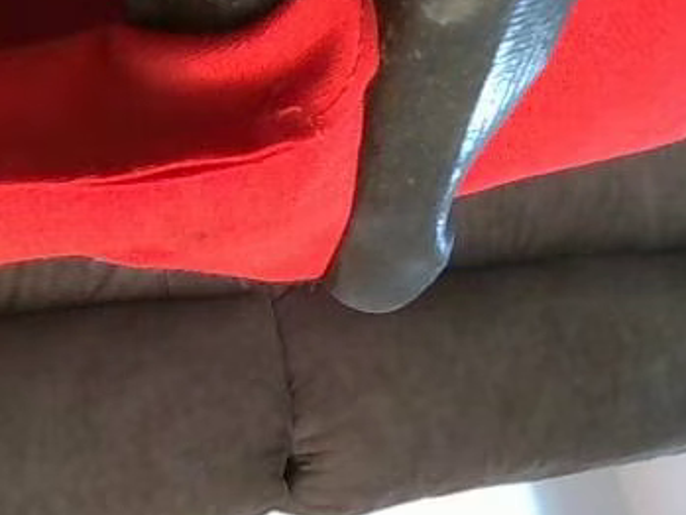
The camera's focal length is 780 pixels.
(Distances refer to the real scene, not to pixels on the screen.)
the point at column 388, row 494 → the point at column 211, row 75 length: 73.1cm
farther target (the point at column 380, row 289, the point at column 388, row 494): The point at column 388, row 494
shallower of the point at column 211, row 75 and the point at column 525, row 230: The point at column 211, row 75
